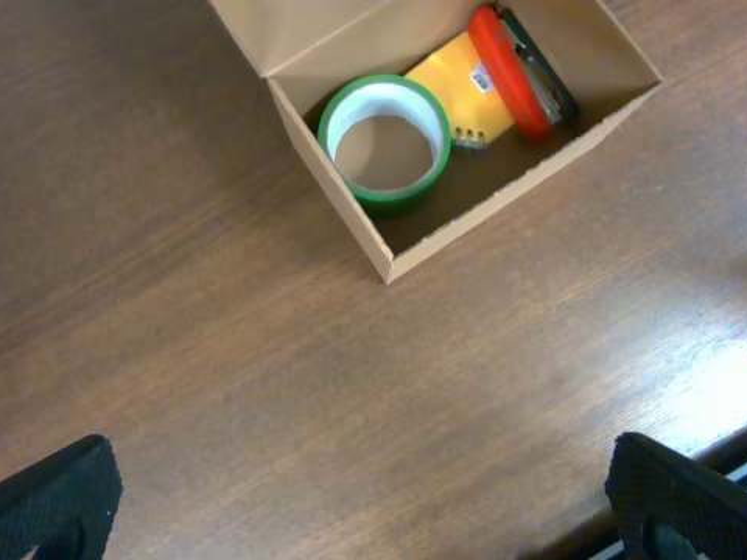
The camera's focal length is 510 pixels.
Euclidean distance, fingertips → the tape roll located at (x=377, y=95)?
A. 309 mm
B. 142 mm
-> A
